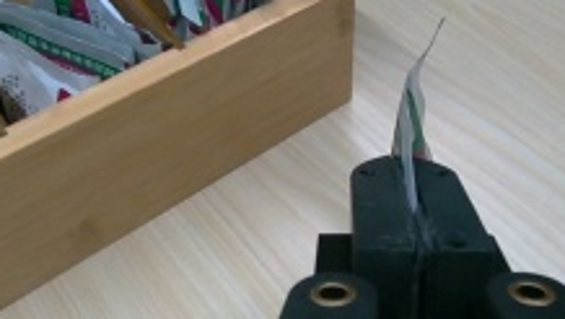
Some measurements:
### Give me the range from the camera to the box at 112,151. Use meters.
Approx. 0.227 meters.

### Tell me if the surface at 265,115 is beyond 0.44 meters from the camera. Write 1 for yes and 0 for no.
0

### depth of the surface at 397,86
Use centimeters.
Approx. 30.8 centimeters.

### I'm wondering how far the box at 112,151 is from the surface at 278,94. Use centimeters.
Approx. 7.9 centimeters.

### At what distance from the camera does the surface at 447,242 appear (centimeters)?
Approx. 7.7 centimeters.

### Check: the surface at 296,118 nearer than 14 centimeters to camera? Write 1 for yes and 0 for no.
0

